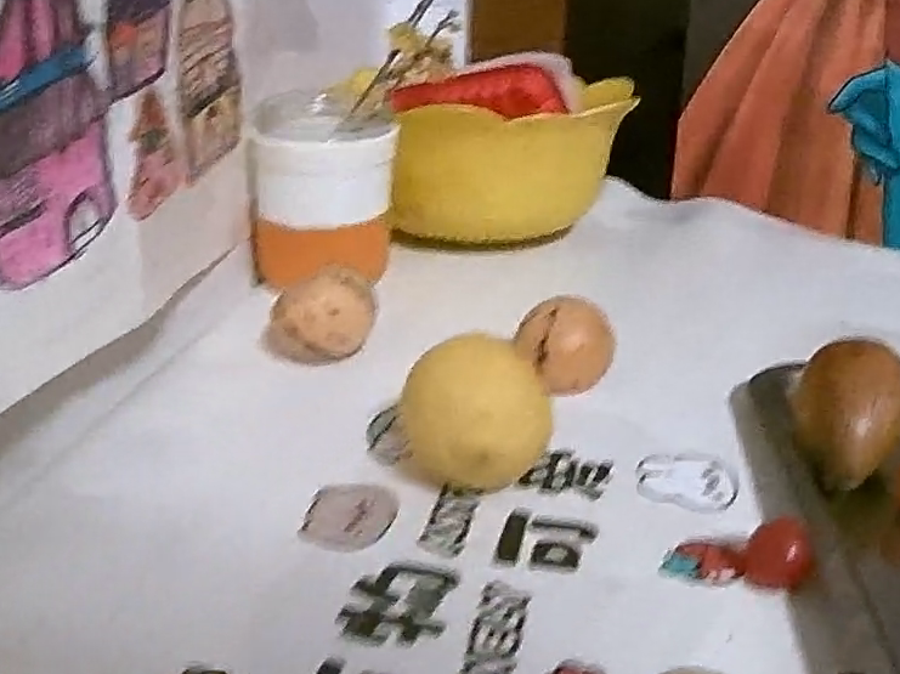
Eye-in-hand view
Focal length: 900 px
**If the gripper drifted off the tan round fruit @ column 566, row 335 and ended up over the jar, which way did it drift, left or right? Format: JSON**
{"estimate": "left"}

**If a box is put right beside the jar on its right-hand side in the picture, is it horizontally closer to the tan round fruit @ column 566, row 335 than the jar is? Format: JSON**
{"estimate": "yes"}

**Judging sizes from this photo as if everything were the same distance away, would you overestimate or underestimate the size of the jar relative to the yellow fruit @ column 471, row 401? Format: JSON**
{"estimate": "underestimate"}

